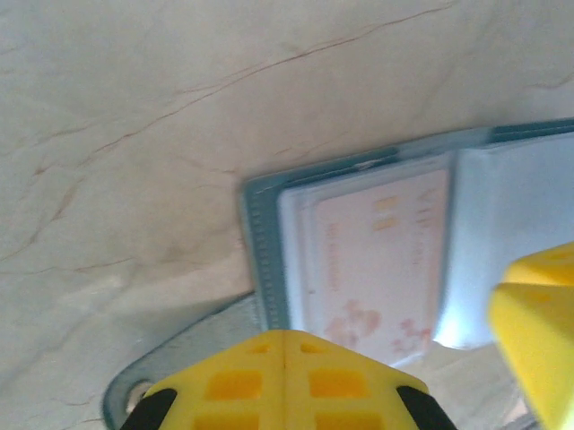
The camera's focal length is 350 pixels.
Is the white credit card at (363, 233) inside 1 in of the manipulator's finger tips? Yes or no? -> No
